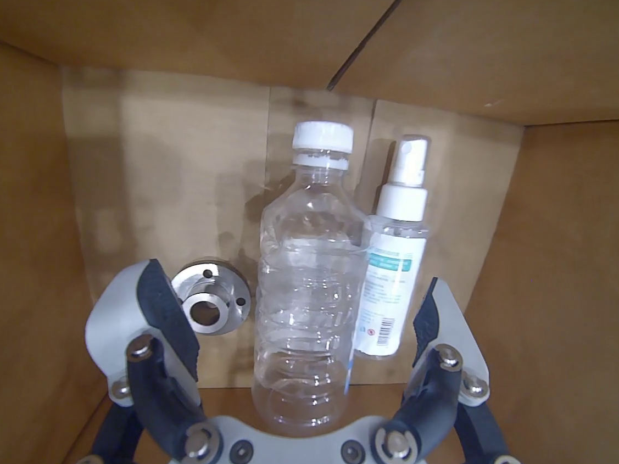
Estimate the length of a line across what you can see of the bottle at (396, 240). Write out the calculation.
True span ≈ 14.5 cm
Edges: (382, 359), (409, 135)
Span in the image = √((409 - 382)² + (359 - 135)²) = 226 px
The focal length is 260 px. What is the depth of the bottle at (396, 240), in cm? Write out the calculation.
Distance from the camera = focal length × true span / span in the image = 260 × 14.5 / 226 = 16.7 cm
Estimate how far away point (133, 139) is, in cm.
15.2
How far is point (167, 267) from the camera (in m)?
0.183
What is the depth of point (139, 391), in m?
0.069
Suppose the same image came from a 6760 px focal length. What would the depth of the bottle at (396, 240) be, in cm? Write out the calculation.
Distance from the camera = focal length × true span / span in the image = 6760 × 14.5 / 226 = 433.7 cm
